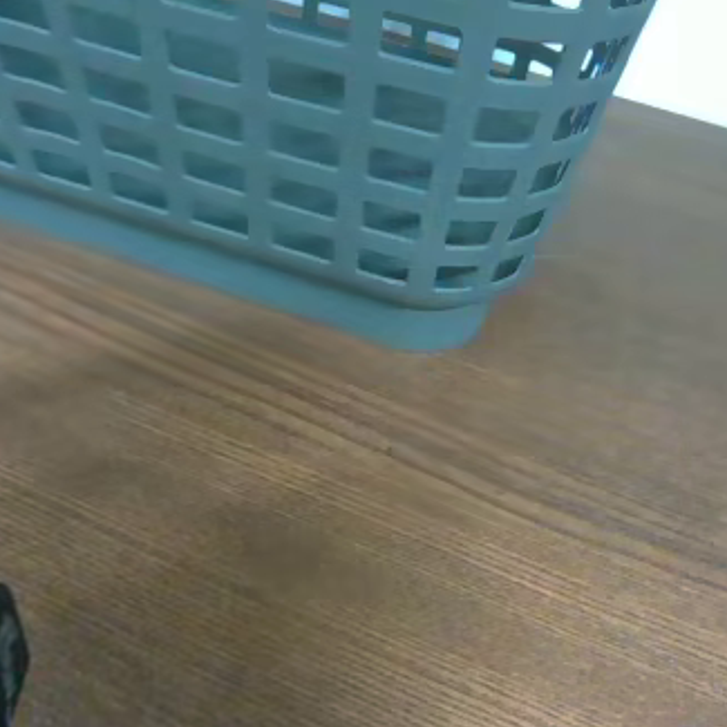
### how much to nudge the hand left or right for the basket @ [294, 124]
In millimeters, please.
Should be 33 millimeters left.

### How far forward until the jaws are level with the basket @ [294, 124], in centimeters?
19.3 centimeters ahead.

